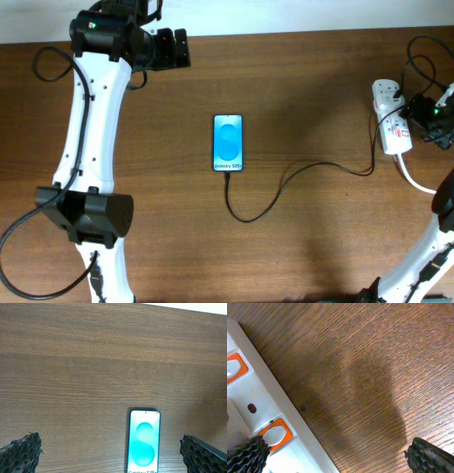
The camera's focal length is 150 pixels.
sideways and up-down fingertip shift to the socket at (241, 402): left: 0.065 m; up: 0.020 m
depth reading for the socket at (241, 402): 0.102 m
lateral correction for the orange-framed switch at (275, 435): left: 0.042 m
